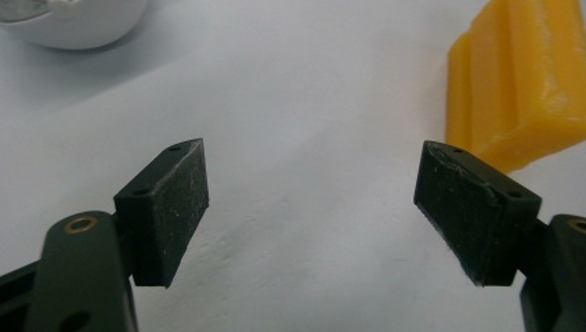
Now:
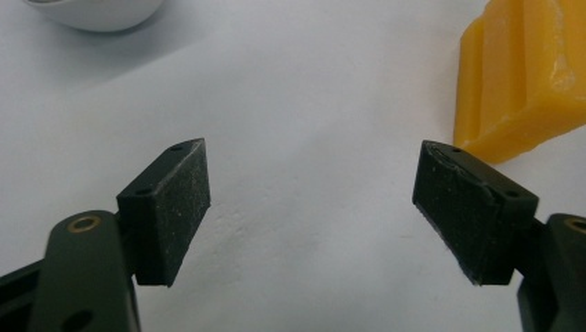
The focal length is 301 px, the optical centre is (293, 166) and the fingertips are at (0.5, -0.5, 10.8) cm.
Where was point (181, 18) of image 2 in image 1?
[161, 34]
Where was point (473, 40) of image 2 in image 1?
[461, 56]
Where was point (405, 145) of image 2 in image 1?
[396, 161]
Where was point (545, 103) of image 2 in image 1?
[537, 123]
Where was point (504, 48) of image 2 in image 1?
[492, 66]
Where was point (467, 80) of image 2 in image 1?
[456, 96]
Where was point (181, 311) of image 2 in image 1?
out of view
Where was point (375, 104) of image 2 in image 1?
[364, 119]
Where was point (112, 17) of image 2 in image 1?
[87, 35]
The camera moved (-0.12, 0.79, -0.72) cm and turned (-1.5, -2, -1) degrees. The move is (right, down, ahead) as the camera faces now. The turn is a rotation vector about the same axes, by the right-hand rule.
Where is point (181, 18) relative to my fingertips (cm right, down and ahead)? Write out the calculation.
In image 1: (161, 34)
Lens distortion: small
Corrected for the turn = (161, 34) rotated by (1.5, 2, 1) degrees = (174, 24)
Disparity in x = 174 - 181 = -7 px, too small to triangulate
Estimated depth ≈ 20.3 cm
Right of the camera = (x - centre x) * depth / focal length = (181 - 293) * 20.3 / 301 = -7.6 cm
Down from the camera = (y - centre y) * depth / focal length = (18 - 166) * 20.3 / 301 = -10.0 cm
From the fingertips = (right, down, depth) - fingertips = (-7.6, -10.0, 20.3) - (0.5, -0.5, 10.8) = (-8.1, -9.5, 9.5) cm
Is that point where the fingertips would close? no
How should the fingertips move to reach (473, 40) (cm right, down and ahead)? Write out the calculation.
In image 1: (461, 56)
Lens distortion: small
Corrected for the turn = (461, 56) rotated by (1.5, 2, 1) degrees = (479, 48)
Disparity in y = 48 - 40 = 8 px, too small to triangulate
Estimated depth ≈ 20.2 cm
Right of the camera = (x - centre x) * depth / focal length = (473 - 293) * 20.2 / 301 = 12.1 cm
Down from the camera = (y - centre y) * depth / focal length = (40 - 166) * 20.2 / 301 = -8.5 cm
From the fingertips = (right, down, depth) - fingertips = (12.1, -8.5, 20.2) - (0.5, -0.5, 10.8) = (11.6, -8.0, 9.4) cm
Is that point where the fingertips would close? no
